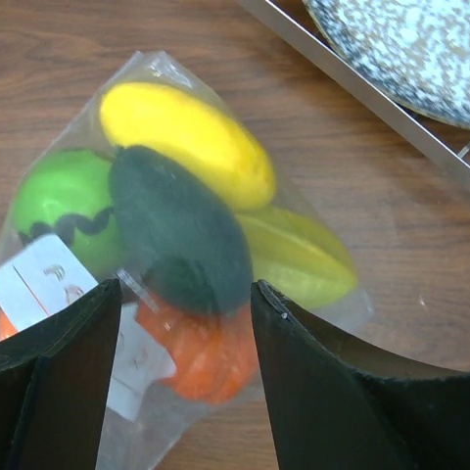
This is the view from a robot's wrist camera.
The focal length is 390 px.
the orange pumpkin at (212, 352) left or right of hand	right
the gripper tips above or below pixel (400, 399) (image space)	above
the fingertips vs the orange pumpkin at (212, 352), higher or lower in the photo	higher
